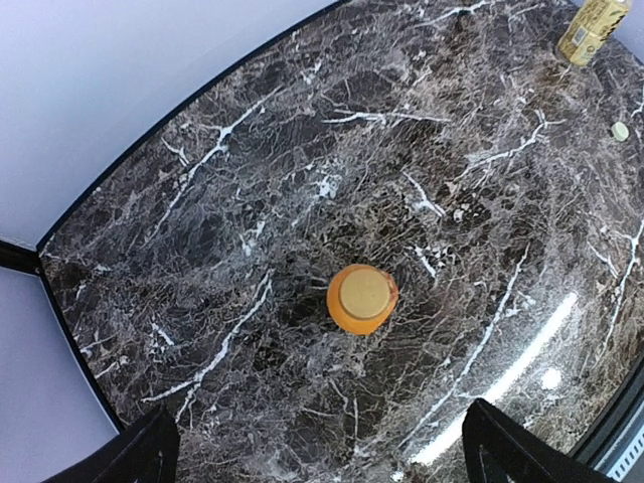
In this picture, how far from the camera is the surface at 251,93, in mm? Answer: 453 mm
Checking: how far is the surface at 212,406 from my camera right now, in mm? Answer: 356 mm
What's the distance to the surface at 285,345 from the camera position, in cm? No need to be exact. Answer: 37 cm
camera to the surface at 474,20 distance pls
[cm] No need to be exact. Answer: 46 cm
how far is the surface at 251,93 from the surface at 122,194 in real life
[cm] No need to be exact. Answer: 23 cm
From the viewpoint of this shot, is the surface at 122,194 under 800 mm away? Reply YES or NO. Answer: YES
